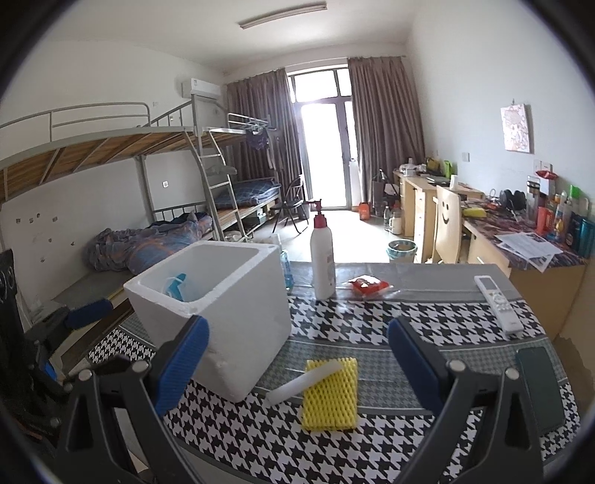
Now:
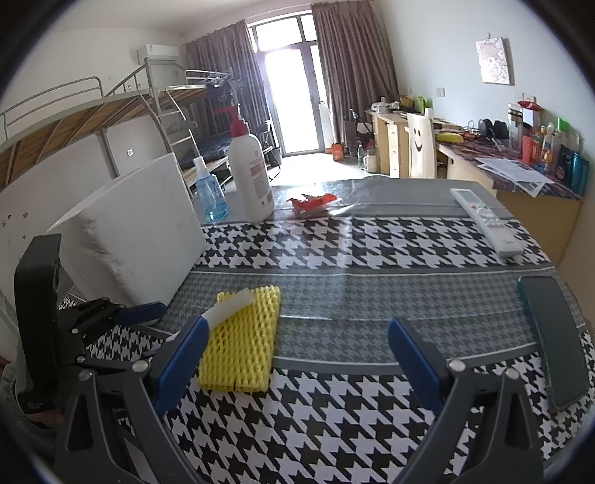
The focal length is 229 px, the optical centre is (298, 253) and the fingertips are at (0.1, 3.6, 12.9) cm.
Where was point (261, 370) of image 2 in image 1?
[353, 414]
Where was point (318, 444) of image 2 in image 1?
[388, 458]
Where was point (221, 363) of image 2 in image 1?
[322, 411]
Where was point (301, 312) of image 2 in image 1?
[371, 376]
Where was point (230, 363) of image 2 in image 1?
[328, 411]
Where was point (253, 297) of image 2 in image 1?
[340, 365]
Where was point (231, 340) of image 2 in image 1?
[326, 395]
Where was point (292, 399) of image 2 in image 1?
[371, 432]
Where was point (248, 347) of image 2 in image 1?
[340, 400]
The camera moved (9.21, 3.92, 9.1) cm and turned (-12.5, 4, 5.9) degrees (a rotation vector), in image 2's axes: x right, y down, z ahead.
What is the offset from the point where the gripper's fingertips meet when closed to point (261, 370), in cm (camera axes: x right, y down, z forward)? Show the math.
Same point in image 1: (353, 414)
Lens distortion: too large to triangulate
Depth ≈ 16.2 cm
Right of the camera ≈ -2.9 cm
Down from the camera ≈ 9.2 cm
From the fingertips = (right, down, depth) − fingertips = (-2.9, 9.2, 16.2) − (0.1, 3.6, 12.9) = (-3.0, 5.6, 3.3) cm
Would closing now pinch that exact spot? no
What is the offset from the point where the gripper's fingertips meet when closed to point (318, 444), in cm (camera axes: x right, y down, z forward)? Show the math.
Same point in image 1: (388, 458)
Lens distortion: too large to triangulate
Depth ≈ 11.6 cm
Right of the camera ≈ 1.4 cm
Down from the camera ≈ 13.1 cm
From the fingertips = (right, down, depth) − fingertips = (1.4, 13.1, 11.6) − (0.1, 3.6, 12.9) = (1.3, 9.5, -1.3) cm
Would closing now pinch that exact spot? no
